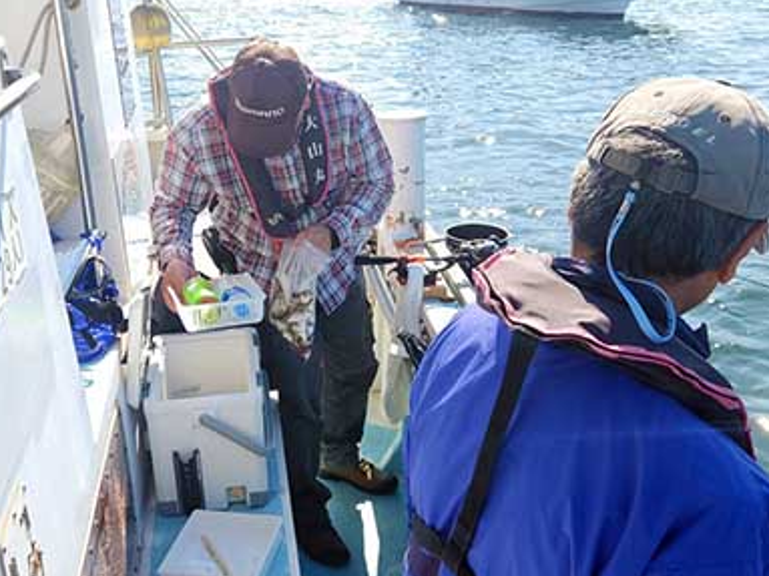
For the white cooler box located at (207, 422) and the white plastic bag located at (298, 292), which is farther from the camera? The white plastic bag is more distant.
